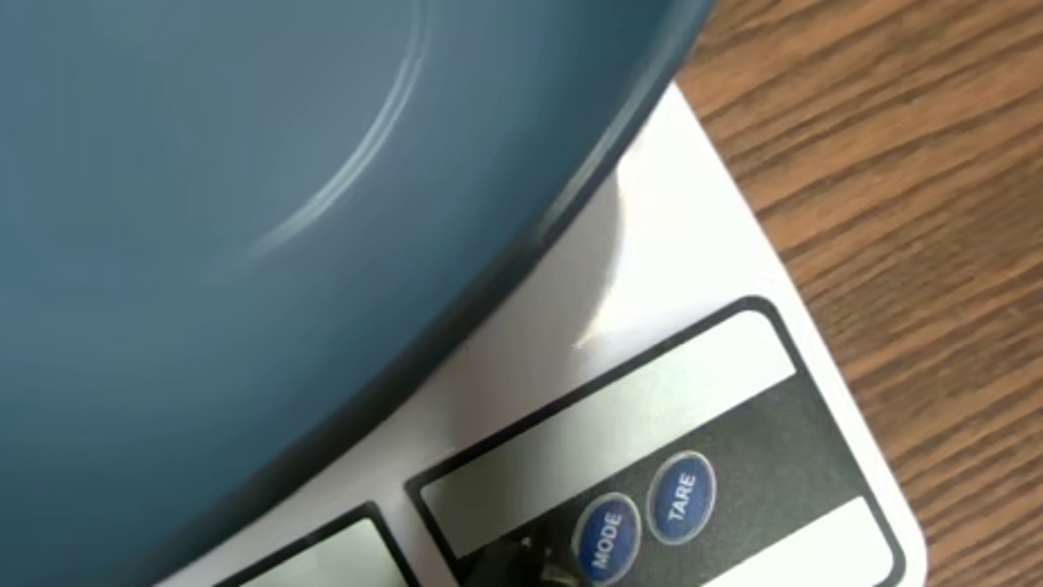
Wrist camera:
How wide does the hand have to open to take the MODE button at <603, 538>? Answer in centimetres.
Close to 1 centimetre.
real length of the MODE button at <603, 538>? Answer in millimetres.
15 millimetres or so.
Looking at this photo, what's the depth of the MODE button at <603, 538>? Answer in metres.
It's about 0.12 metres away.
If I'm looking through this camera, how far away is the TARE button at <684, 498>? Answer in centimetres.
Somewhere near 12 centimetres.
